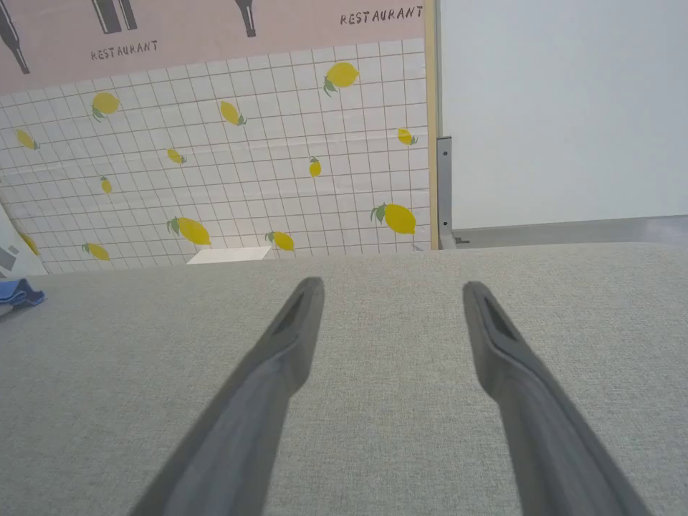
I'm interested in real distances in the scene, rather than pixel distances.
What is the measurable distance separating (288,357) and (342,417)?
173mm

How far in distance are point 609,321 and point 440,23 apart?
85.6cm

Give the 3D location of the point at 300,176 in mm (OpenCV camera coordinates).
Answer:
(-107, -209, 921)

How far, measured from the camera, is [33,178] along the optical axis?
104.8cm

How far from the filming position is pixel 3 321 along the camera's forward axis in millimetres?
425

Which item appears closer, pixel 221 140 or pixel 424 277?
pixel 424 277

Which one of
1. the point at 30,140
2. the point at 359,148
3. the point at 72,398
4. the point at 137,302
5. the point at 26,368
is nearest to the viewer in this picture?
the point at 72,398

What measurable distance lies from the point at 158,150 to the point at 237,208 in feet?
0.782

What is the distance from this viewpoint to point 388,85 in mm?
783

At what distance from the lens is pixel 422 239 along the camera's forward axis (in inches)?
37.34

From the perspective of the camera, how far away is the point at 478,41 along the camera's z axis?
851 mm

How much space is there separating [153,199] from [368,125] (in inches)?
24.76

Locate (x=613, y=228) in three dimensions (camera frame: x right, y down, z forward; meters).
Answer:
(0.846, -0.091, 1.019)

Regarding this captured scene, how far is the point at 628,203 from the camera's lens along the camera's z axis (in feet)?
3.187

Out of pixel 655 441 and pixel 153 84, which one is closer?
pixel 655 441

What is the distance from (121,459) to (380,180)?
0.766m

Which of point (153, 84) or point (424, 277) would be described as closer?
point (424, 277)

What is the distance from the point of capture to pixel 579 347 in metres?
0.258

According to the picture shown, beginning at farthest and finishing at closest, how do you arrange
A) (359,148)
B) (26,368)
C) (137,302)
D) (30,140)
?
(30,140)
(359,148)
(137,302)
(26,368)

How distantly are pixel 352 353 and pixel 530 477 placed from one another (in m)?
0.232

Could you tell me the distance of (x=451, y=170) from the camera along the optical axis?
100.7 cm

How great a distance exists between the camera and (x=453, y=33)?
851 mm

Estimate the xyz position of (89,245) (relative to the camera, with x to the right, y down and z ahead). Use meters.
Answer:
(-0.769, -0.038, 1.140)
